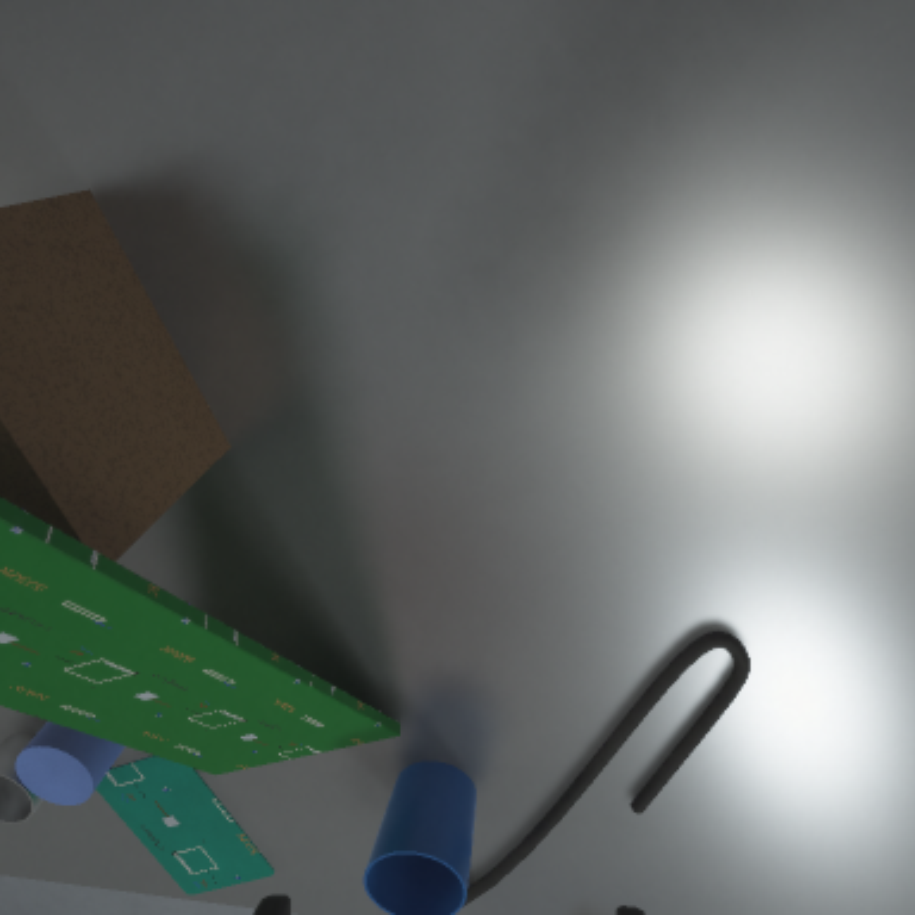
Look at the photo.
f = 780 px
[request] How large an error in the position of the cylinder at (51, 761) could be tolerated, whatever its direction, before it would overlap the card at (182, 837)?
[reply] approx. 0.006 m
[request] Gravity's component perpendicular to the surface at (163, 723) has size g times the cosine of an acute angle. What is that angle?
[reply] approx. 31 degrees
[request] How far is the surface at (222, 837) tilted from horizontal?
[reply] approx. 0 degrees
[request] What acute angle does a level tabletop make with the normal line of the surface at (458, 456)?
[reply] approx. 90 degrees
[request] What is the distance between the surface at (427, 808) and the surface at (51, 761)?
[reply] approx. 0.159 m
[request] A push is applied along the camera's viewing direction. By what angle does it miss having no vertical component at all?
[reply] approx. 63 degrees
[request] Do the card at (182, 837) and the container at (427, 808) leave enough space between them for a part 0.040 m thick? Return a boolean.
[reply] true
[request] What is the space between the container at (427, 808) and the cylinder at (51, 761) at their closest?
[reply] approx. 0.122 m
